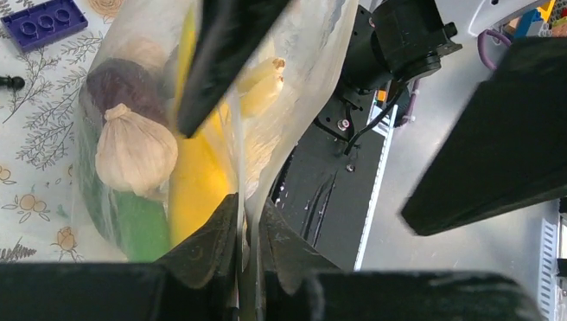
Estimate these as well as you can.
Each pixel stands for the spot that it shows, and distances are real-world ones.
Report the point-to-point distance between the point at <536, 253> and the point at <223, 37>. A rough figure will do.
70 cm

Can you estimate how far the point at <533, 120> is from the point at <161, 145>? A rough figure will do.
16 cm

What's farther from the viewpoint: the point at <536, 253> or the point at <345, 208>?
The point at <536, 253>

Along the viewing direction, how far away is the point at <533, 120>? A rough figure will do.
11 cm

How far does the camera sit from the point at <370, 177>? A rough figure will do.
48 cm

Let me know the depth of the point at <381, 318>. A rough figure will do.
3 cm

From the camera, how far is the point at <223, 37>? A rough figure will do.
7 cm

Can you tell how far the point at <161, 145> is from the camera? A rough figure will do.
20 cm

